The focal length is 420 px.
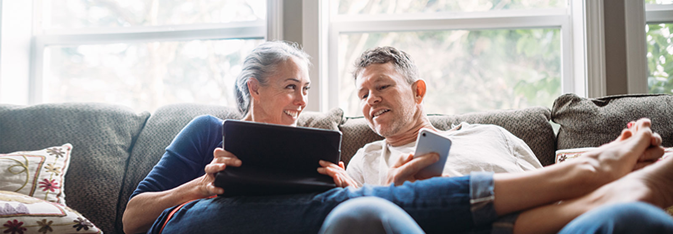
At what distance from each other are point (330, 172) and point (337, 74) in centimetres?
147

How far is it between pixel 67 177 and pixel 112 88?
3.56 ft

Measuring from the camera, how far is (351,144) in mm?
1815

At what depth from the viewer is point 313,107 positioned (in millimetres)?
2346

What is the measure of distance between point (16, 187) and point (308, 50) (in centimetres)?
145

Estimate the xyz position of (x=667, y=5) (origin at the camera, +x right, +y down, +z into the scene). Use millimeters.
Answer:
(1754, -590, 2246)

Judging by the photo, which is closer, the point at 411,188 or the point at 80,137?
the point at 411,188

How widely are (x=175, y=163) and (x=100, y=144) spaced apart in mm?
698

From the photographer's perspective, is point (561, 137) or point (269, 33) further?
point (269, 33)

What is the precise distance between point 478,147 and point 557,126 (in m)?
0.91

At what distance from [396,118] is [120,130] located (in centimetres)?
125

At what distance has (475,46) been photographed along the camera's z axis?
7.84 feet

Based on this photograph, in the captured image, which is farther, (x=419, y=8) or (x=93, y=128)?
(x=419, y=8)

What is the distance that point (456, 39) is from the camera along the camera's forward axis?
7.91 ft

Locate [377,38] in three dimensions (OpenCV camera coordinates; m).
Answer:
(0.24, -0.46, 2.48)

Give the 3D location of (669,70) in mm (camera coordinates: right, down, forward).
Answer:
(1739, -245, 2211)

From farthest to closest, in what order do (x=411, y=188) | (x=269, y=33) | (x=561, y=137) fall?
1. (x=269, y=33)
2. (x=561, y=137)
3. (x=411, y=188)

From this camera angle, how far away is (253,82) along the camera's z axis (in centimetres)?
164

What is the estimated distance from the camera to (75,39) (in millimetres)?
2740

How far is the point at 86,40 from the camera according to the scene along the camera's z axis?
273 centimetres

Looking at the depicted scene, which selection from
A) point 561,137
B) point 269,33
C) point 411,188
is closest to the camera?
point 411,188

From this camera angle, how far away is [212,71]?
2580mm

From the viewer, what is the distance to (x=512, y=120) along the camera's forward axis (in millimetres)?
1737
